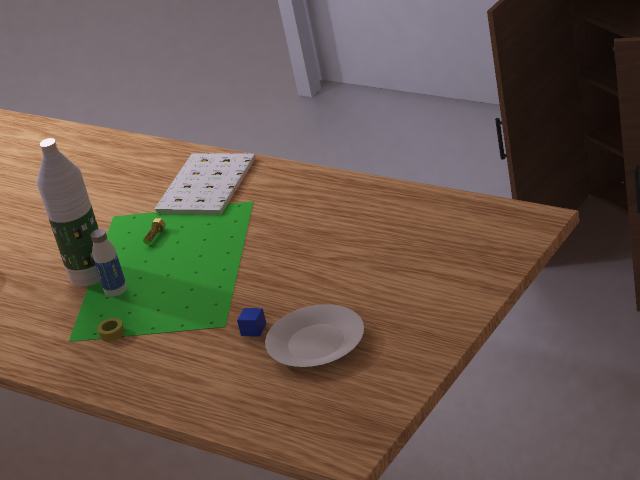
The z-distance from the camera to the roll of tape near <113, 333> is 288 cm.
The depth of the plate near <314, 335> is 278 cm.
The estimated width of the bottle near <68, 213> is 9 cm.
The estimated depth of the bolt near <154, 230> from the camera is 316 cm.
The estimated depth of the bottle near <68, 213> from the camera is 297 cm.
